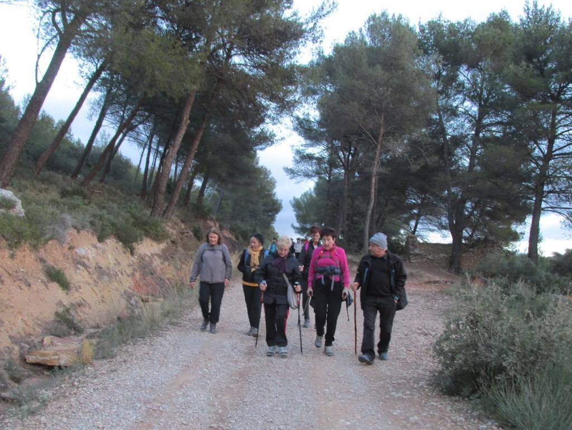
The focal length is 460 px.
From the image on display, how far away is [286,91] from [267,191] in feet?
123

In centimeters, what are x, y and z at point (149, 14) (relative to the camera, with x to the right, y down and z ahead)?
(-441, -648, 1481)

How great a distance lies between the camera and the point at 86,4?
40.2 feet

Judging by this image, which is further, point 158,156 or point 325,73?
point 158,156

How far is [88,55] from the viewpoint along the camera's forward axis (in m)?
13.1

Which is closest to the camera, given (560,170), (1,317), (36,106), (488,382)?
(488,382)

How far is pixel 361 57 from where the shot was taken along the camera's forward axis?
882 inches

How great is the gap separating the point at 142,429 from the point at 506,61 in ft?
76.5

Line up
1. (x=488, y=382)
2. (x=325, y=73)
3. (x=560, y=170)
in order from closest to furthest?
(x=488, y=382)
(x=560, y=170)
(x=325, y=73)

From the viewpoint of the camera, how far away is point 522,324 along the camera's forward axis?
15.3ft

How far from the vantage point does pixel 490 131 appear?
79.0ft

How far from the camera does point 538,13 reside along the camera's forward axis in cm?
2048

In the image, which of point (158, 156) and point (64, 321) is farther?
point (158, 156)

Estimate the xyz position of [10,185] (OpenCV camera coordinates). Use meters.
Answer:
(-7.99, -0.84, 13.30)

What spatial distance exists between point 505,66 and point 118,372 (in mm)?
21865

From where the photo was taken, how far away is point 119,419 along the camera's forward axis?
4.28m

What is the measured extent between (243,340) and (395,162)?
22.0m

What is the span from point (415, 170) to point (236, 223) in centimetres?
1196

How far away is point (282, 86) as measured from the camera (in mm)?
16578

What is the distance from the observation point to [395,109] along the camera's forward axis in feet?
74.4

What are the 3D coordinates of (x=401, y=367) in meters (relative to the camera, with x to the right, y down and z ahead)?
(1.55, 2.04, 6.16)

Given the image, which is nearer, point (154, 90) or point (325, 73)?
point (154, 90)

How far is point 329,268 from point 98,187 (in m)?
17.8
